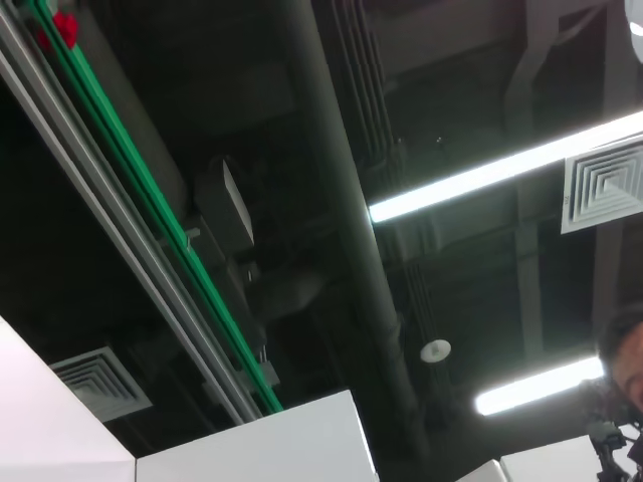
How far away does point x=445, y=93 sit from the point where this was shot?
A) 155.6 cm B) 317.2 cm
B)
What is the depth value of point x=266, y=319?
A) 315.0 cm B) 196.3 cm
A)
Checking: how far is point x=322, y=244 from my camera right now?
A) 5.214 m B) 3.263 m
B)
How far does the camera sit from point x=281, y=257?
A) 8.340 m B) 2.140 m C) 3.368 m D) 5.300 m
C)
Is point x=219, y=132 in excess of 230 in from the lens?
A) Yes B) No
B)
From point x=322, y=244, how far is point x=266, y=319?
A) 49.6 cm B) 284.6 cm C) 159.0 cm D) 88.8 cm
A)
